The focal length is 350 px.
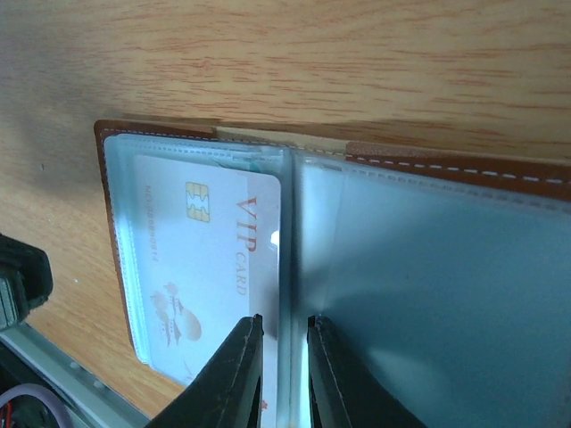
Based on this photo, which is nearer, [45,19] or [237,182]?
[237,182]

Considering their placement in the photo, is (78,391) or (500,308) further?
(78,391)

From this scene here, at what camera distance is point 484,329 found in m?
0.068

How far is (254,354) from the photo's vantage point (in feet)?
0.255

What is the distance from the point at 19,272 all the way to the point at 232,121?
0.068 meters

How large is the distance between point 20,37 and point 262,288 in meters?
0.154

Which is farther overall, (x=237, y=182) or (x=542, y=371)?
(x=237, y=182)

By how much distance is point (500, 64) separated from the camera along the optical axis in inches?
2.50

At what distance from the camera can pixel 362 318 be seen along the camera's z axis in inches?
3.29

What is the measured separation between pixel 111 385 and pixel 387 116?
0.698 feet

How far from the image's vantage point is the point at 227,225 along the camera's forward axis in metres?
0.097

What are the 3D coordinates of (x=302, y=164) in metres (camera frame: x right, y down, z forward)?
(0.004, -0.011, 0.082)

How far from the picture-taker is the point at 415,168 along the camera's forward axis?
0.070m

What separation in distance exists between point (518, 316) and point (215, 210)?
7.4 centimetres

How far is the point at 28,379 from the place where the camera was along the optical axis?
0.859 feet

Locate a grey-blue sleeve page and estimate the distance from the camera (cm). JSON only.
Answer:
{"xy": [429, 284], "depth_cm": 7.2}

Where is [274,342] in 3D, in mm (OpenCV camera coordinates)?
(-2, 38, 100)

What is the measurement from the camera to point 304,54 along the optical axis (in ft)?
0.273
